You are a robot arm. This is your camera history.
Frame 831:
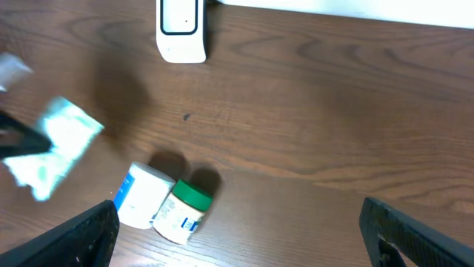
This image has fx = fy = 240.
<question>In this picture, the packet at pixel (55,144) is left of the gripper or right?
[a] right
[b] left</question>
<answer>[b]</answer>
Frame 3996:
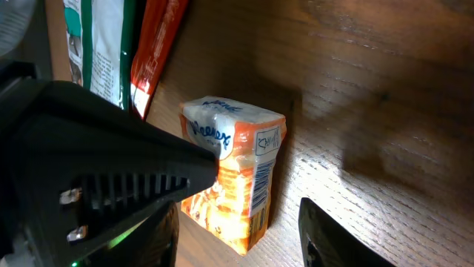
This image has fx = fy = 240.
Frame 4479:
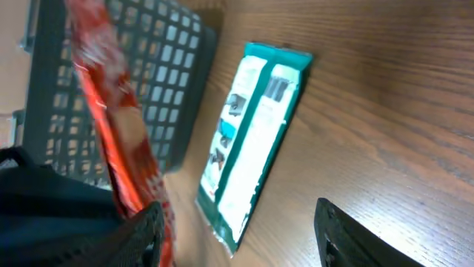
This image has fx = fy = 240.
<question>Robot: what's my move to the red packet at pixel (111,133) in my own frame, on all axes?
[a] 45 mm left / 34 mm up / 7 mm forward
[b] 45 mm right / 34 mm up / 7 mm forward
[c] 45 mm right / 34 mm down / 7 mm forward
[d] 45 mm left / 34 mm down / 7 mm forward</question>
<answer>[a]</answer>
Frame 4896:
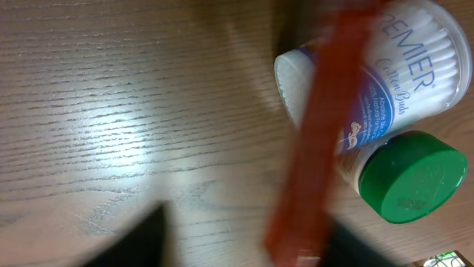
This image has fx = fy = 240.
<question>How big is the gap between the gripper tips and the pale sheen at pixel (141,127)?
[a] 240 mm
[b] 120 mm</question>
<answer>[b]</answer>
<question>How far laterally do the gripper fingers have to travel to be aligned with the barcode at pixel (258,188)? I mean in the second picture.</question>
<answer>11 mm right</answer>
